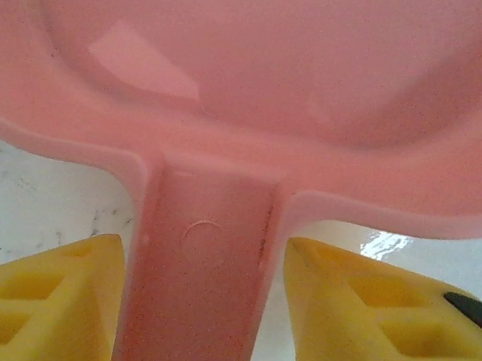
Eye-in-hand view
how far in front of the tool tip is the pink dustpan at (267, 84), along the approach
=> 0.7 in
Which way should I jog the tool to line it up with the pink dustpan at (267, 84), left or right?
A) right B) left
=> A
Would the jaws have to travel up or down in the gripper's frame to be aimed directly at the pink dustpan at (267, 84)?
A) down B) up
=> B
